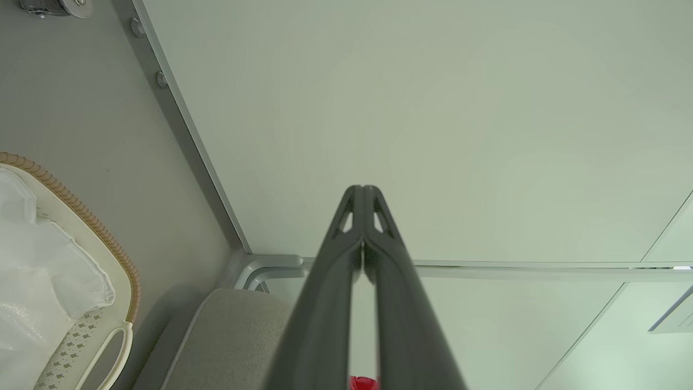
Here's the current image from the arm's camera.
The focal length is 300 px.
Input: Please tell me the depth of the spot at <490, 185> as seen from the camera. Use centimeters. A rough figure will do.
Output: 65 cm
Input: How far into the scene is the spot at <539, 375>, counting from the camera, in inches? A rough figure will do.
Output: 48 in
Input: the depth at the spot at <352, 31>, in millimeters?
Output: 489 mm
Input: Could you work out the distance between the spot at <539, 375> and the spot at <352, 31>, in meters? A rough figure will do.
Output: 1.51 m
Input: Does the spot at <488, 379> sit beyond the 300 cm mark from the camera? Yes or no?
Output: No
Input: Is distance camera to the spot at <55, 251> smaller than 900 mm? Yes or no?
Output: Yes
